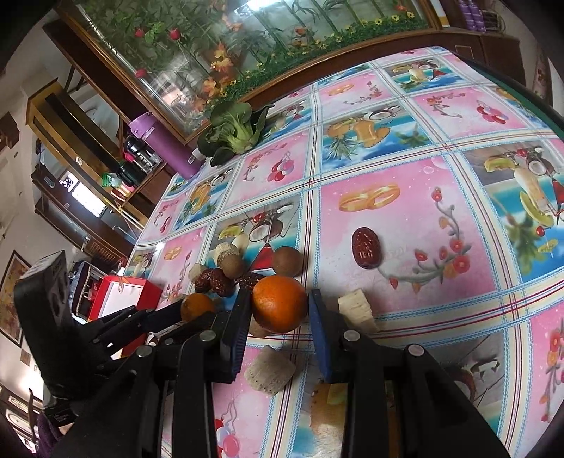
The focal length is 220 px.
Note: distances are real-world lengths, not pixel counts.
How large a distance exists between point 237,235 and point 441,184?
0.21m

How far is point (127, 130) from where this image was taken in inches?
57.39

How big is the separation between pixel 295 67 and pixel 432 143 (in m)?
1.10

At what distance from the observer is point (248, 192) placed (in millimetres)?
279

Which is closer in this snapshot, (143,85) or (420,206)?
(420,206)

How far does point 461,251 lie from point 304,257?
0.385 feet

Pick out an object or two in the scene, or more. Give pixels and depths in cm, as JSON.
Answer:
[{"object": "tablecloth", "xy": [404, 218], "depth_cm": 13.7}]

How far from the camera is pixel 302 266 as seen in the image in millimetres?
165

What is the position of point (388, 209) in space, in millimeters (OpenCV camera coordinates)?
(83, -22, 149)

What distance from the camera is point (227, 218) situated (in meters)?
0.27

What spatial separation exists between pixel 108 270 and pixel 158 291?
4371 mm

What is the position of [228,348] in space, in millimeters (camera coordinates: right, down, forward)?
(-19, 40, 71)

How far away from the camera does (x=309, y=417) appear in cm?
9.4

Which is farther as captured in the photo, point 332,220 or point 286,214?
point 286,214

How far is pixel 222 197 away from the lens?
0.32 metres

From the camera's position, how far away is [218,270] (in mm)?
192

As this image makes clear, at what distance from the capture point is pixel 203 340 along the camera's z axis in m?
0.07

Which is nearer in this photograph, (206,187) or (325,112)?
(325,112)
